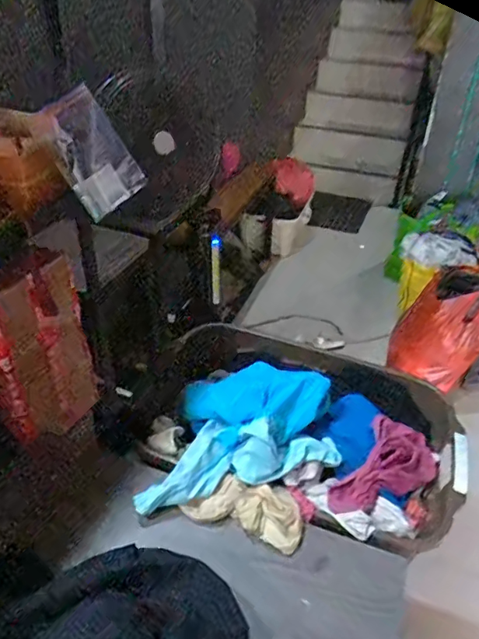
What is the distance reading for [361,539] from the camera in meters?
0.710

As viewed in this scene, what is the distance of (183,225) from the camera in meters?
1.676

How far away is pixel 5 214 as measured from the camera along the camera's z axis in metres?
0.861

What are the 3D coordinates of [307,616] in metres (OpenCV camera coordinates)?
(0.084, 0.367, 0.630)

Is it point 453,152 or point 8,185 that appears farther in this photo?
point 453,152

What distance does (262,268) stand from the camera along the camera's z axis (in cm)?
293.8

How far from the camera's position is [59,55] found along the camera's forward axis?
79.9 centimetres

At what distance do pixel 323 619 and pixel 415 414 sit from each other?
478 millimetres

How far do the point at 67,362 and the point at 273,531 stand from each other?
539mm

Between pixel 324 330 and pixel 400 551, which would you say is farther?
pixel 324 330

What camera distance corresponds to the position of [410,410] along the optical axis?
100.6 cm

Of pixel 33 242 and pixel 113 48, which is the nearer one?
pixel 113 48

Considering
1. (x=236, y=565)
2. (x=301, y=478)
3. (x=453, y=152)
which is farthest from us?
(x=453, y=152)

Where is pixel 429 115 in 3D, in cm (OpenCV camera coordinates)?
(87.0, -93.4, 233.7)

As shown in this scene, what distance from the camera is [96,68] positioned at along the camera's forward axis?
32.30 inches

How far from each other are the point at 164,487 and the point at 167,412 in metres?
0.202

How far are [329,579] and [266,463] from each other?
16.9cm

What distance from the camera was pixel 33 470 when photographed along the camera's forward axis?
37.54 inches

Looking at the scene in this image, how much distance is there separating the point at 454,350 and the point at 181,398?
1.337 m

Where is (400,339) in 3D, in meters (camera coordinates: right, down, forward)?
(0.673, 0.083, 2.138)

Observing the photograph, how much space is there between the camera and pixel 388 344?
7.435 ft

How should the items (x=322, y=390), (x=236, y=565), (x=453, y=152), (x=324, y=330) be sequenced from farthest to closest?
(x=453, y=152), (x=324, y=330), (x=322, y=390), (x=236, y=565)

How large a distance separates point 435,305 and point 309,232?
1104mm
